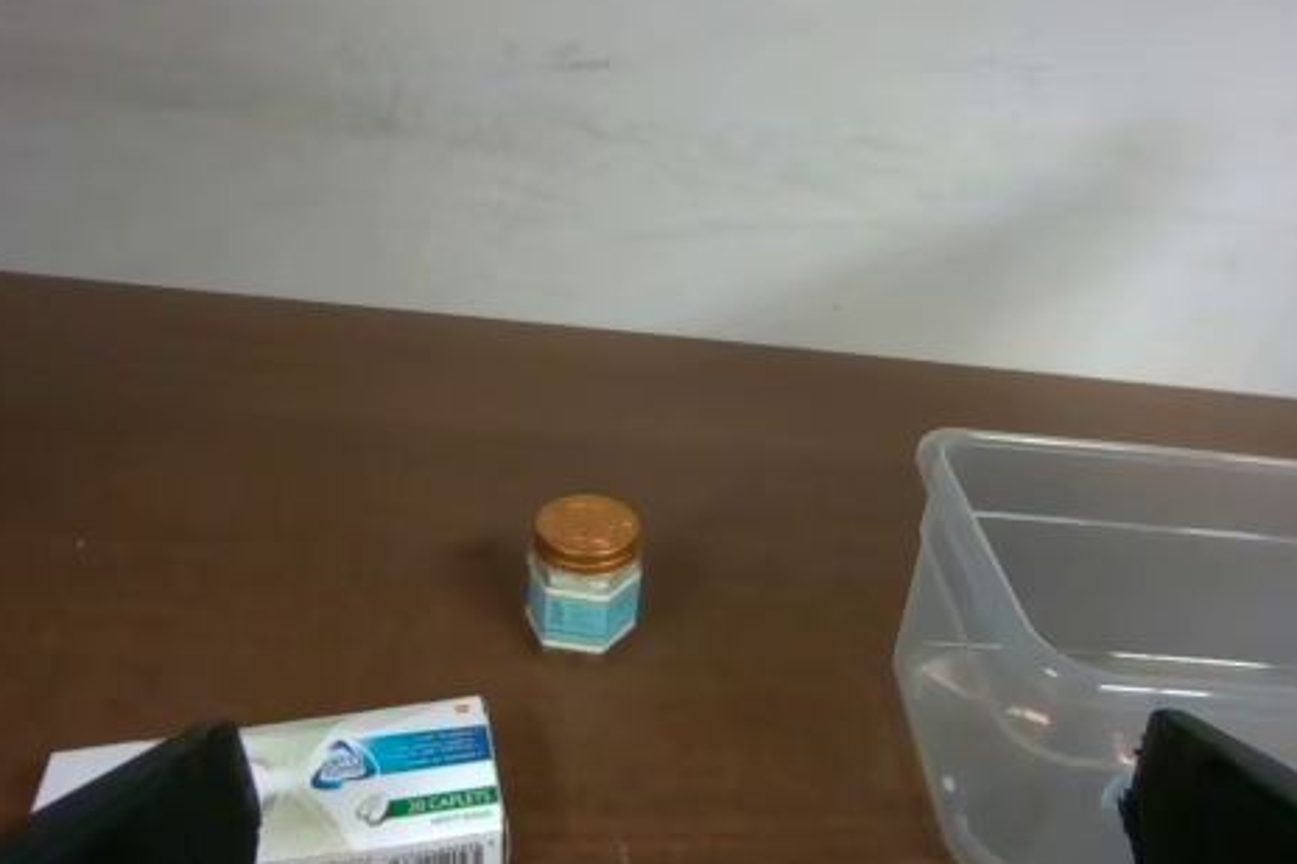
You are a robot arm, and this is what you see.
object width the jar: 4.1 cm.
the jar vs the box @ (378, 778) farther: The jar.
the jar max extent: 5.9 cm.
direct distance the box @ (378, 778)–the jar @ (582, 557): 10.2 cm.
